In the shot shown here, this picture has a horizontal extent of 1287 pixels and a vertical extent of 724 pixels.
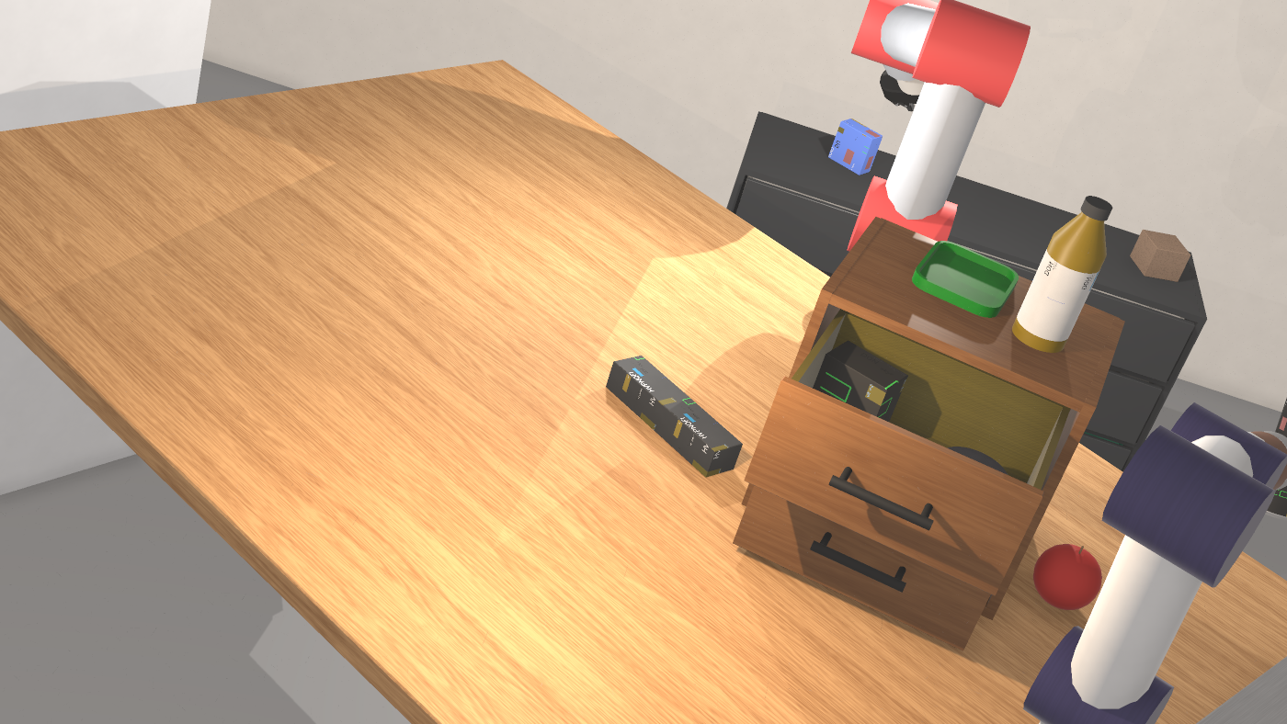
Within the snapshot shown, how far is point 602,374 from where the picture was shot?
2185 millimetres

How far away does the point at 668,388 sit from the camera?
2123 mm

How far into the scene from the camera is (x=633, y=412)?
6.985 ft

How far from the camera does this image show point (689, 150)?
181.57 inches

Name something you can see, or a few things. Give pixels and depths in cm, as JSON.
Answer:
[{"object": "bottle", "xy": [1064, 279], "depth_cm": 185.1}]

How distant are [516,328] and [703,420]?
0.294 meters

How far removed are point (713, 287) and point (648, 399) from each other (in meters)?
0.396

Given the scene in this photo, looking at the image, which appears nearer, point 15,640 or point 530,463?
point 530,463

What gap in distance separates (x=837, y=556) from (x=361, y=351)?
24.71 inches

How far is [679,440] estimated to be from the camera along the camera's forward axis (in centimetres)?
207.5

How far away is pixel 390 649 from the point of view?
166.6 centimetres

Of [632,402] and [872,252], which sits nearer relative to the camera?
[872,252]

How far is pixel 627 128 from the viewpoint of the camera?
461.2 centimetres

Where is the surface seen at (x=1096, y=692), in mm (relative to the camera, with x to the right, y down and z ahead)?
(404, 295, 1559)

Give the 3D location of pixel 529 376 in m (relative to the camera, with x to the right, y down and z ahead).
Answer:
(-0.139, 0.017, 2.136)

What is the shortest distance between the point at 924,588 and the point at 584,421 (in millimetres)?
463

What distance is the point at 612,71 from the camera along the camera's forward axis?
454.2 cm

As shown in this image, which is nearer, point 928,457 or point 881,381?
point 928,457
